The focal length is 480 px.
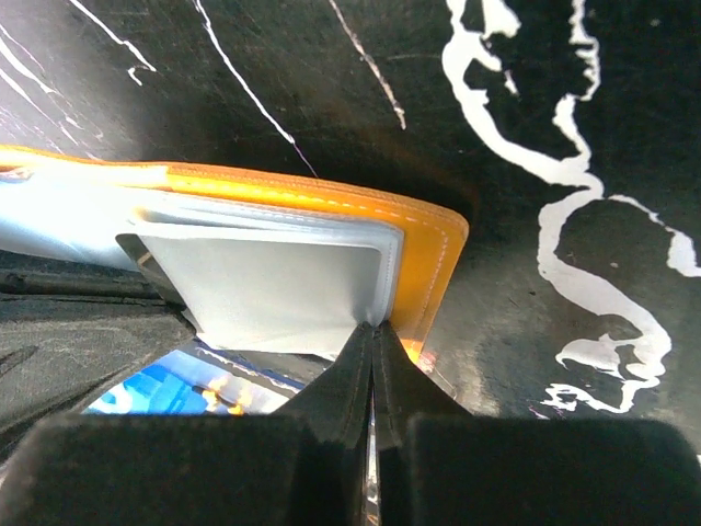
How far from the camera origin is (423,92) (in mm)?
69

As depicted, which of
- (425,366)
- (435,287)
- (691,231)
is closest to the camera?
(691,231)

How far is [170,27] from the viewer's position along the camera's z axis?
84 mm

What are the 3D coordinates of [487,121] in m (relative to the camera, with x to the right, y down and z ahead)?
(0.020, -0.020, 0.067)

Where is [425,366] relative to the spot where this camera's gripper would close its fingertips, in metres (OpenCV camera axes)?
(0.020, 0.017, 0.023)

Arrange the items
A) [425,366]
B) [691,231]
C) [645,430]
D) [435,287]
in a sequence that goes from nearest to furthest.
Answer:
[645,430], [691,231], [435,287], [425,366]

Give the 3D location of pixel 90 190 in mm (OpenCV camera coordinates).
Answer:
(-51, -14, 95)

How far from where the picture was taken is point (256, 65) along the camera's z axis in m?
0.081

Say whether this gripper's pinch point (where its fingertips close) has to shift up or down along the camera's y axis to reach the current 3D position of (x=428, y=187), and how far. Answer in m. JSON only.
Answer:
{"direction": "up", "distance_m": 0.034}

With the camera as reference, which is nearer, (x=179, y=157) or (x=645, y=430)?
(x=645, y=430)

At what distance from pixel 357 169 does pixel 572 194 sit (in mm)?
40

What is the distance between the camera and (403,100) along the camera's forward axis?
0.072 m

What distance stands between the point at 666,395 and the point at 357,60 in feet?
0.334

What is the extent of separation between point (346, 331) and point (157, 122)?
7.4 centimetres

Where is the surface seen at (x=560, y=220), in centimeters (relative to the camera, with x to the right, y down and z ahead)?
(3.5, -0.7, 7.6)

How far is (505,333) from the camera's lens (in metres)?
0.120

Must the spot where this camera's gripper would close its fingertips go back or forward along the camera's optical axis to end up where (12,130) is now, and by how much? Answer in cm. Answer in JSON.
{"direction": "forward", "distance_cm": 2.1}

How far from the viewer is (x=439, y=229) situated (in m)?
0.090

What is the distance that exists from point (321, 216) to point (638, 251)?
0.184 feet

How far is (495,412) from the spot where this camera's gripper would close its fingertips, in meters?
0.068

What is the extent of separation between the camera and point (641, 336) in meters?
0.092

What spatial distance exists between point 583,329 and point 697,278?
1.22 inches

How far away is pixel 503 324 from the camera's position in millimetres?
116

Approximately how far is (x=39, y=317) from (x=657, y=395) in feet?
0.473

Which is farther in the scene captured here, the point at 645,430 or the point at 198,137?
the point at 198,137

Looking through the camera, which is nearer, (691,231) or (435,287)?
(691,231)

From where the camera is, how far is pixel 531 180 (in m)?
0.072
